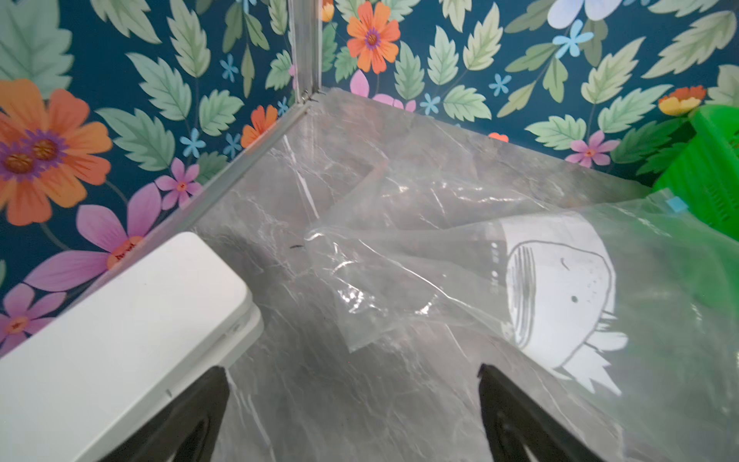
How far must you still advance to be level with the white whale drawing at column 560, row 300? Reply in plain English. Answer: Along where the gripper points, the separation between its tips and the white whale drawing at column 560, row 300 is 5.9 cm.
sideways offset the white whale drawing at column 560, row 300 vs gripper
Reply in plain English. Answer: The off-center distance of the white whale drawing at column 560, row 300 from the gripper centerline is 12.3 cm to the right.
